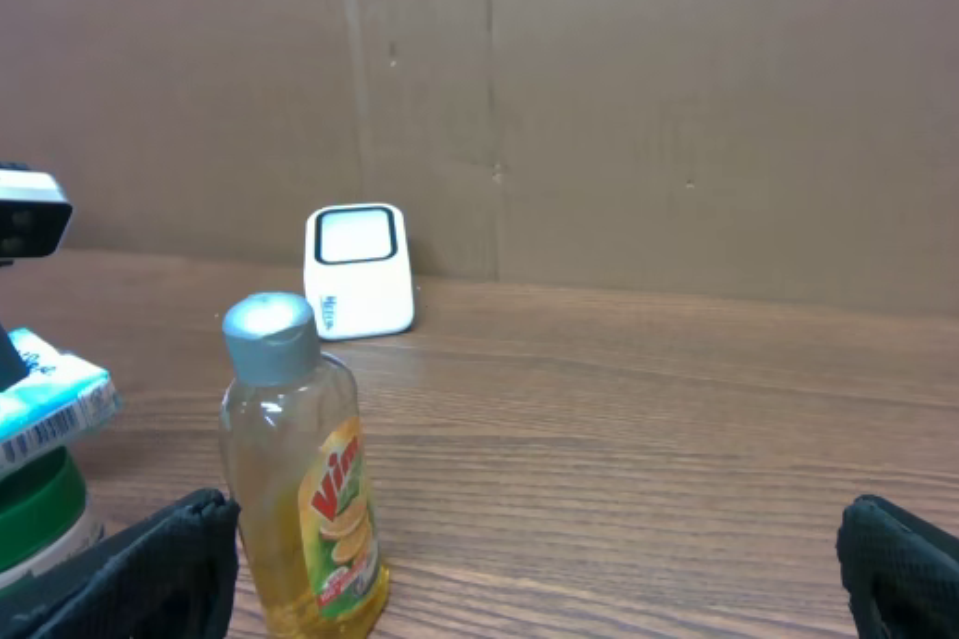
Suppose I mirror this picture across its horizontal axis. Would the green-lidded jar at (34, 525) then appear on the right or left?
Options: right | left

left

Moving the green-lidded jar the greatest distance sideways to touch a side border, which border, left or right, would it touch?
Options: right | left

right

